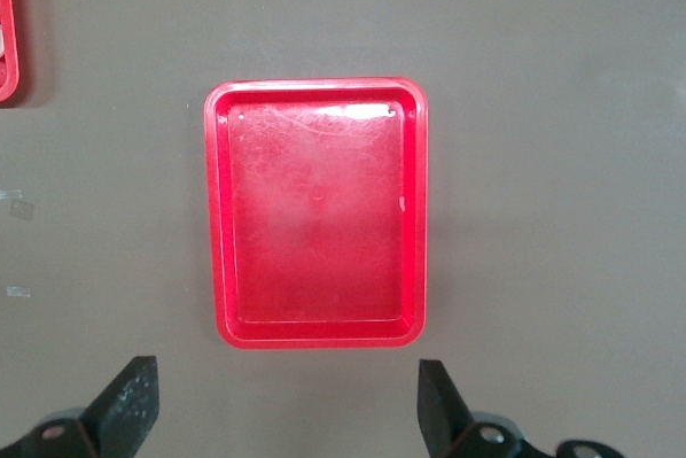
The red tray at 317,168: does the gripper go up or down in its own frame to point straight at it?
up
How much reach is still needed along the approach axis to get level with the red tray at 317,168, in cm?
roughly 41.1cm
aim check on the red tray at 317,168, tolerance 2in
nope
